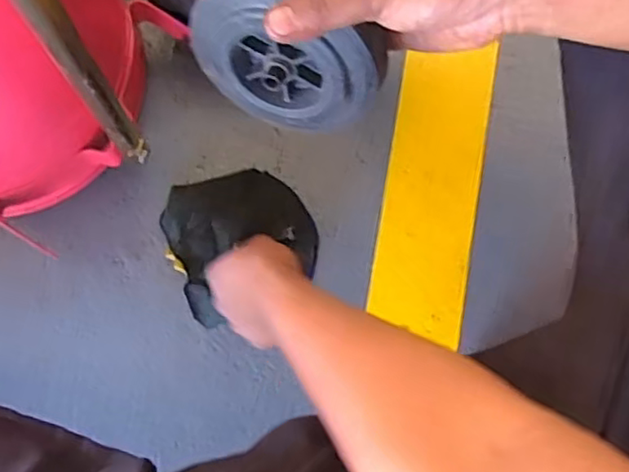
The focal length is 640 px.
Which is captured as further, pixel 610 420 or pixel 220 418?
pixel 220 418

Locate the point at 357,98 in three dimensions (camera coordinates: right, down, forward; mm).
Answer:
(26, -84, 391)

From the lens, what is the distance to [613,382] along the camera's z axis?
0.367 m

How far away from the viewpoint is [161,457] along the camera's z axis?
0.620 metres

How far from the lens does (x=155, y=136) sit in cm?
67.9

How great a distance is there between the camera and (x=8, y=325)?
611mm

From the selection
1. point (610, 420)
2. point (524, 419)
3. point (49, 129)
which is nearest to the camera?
point (524, 419)

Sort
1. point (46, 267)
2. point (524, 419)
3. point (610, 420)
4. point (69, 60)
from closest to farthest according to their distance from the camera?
point (524, 419)
point (610, 420)
point (69, 60)
point (46, 267)

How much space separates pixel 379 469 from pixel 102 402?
41.9 cm

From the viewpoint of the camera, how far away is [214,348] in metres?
0.647

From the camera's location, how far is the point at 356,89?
1.266 feet

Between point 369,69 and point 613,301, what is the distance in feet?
0.671

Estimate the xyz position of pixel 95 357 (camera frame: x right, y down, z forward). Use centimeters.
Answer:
(-21.9, 12.1, 62.6)

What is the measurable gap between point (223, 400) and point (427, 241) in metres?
0.273

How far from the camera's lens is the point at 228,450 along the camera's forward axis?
636 millimetres

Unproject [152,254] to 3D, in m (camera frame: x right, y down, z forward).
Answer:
(-0.169, 0.019, 0.658)

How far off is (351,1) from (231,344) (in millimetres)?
411

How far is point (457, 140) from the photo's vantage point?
709 mm

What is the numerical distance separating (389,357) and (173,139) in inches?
16.70

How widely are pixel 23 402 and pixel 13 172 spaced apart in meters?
0.223

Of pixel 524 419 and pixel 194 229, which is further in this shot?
pixel 194 229

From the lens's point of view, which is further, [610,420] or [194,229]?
[194,229]

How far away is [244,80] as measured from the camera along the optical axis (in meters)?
0.412
